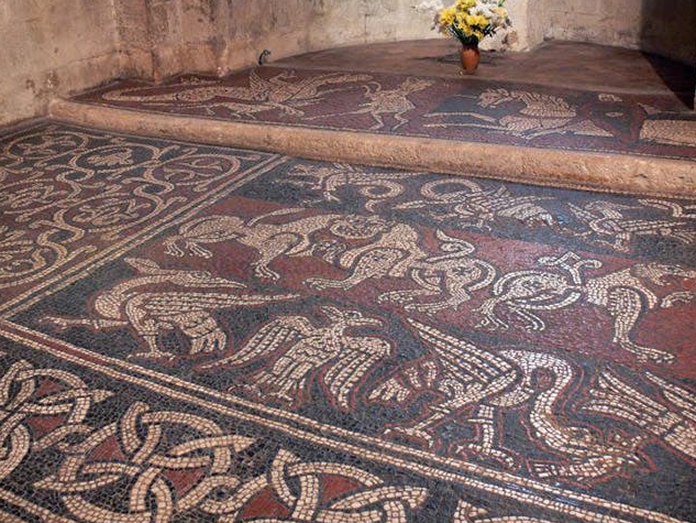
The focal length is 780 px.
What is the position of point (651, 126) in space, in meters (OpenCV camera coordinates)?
(1.86, -0.83, 4.75)

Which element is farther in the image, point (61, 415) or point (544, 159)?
point (544, 159)

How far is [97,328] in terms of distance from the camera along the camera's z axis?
9.88ft

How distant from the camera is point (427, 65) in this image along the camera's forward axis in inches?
260

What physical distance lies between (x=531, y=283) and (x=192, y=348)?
4.57ft

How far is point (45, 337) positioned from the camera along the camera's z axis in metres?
2.95

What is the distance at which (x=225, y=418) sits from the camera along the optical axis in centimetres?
247

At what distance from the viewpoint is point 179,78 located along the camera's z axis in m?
6.38

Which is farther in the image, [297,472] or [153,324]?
[153,324]

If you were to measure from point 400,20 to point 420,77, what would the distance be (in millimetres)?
1932

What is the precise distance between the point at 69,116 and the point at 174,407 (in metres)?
3.81

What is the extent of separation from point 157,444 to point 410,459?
0.76 meters

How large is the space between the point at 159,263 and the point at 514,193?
1.90 metres

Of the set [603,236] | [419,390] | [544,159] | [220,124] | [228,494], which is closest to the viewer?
[228,494]

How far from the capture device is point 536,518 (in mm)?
2033

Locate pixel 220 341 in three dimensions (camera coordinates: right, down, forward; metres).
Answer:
(-0.47, 0.30, 2.90)

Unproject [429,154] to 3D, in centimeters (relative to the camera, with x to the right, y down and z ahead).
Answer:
(48, -63, 458)

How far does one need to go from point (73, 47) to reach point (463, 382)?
15.2 ft

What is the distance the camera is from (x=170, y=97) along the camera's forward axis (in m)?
5.88

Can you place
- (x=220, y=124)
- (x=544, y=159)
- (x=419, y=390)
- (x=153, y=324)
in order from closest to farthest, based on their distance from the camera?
(x=419, y=390), (x=153, y=324), (x=544, y=159), (x=220, y=124)

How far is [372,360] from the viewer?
2.73m

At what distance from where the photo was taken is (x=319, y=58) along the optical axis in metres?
7.10
